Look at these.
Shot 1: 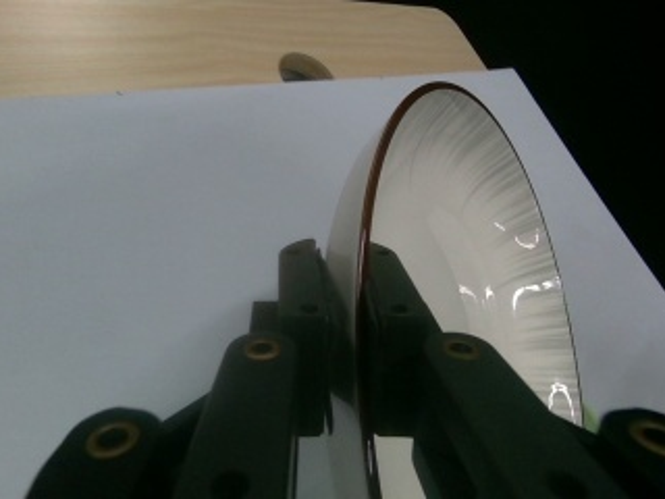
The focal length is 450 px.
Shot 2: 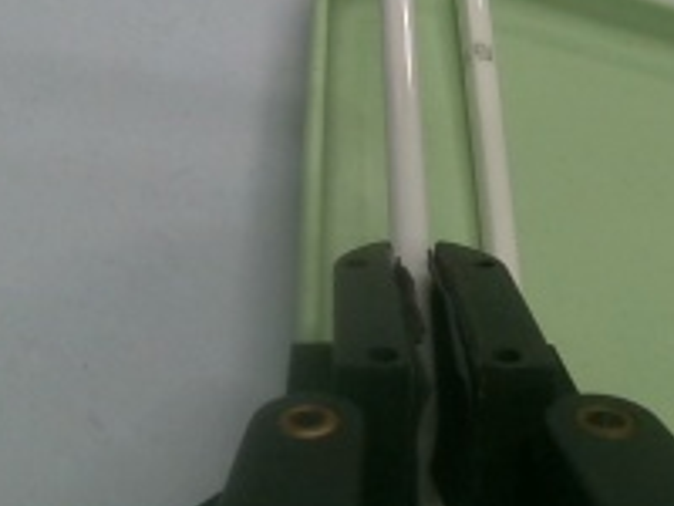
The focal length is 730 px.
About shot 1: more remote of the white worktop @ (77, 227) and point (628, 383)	point (628, 383)
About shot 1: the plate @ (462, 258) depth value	20.8 cm
